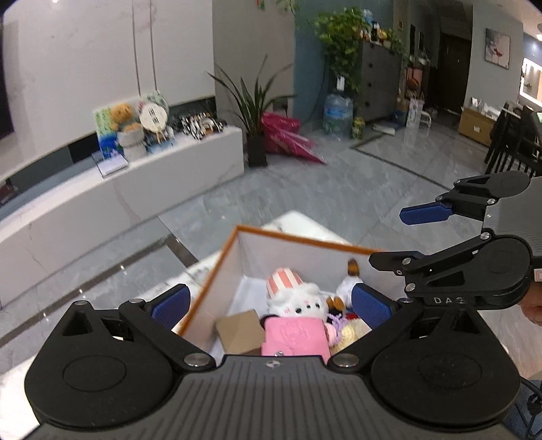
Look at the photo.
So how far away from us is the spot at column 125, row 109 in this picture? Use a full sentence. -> The depth of the spot at column 125, row 109 is 38.7 in.
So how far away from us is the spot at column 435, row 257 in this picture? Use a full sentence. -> The depth of the spot at column 435, row 257 is 5.8 in.
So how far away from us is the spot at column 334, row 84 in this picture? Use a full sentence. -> The depth of the spot at column 334, row 84 is 78.4 in.
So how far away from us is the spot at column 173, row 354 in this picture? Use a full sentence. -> The depth of the spot at column 173, row 354 is 2.5 in.
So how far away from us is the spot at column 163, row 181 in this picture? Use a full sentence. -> The depth of the spot at column 163, row 181 is 46.4 in.
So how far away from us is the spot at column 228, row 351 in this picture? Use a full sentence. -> The depth of the spot at column 228, row 351 is 10.9 in.
